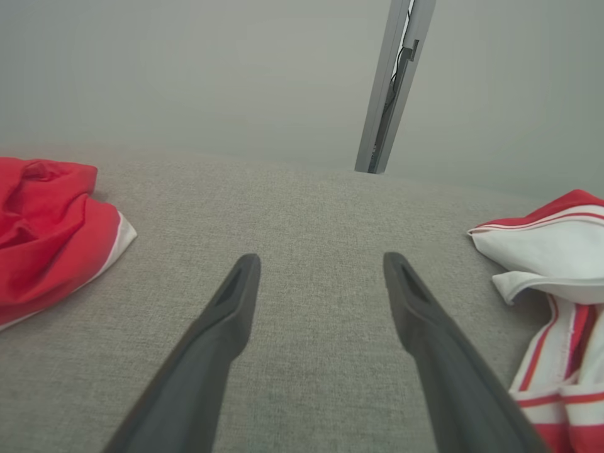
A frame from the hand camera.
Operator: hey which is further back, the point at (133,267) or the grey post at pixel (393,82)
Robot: grey post at pixel (393,82)
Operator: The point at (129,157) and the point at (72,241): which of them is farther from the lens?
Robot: point at (129,157)
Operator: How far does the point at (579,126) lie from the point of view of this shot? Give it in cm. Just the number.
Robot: 56.4
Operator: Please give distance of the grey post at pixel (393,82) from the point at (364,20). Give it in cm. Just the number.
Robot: 11.7
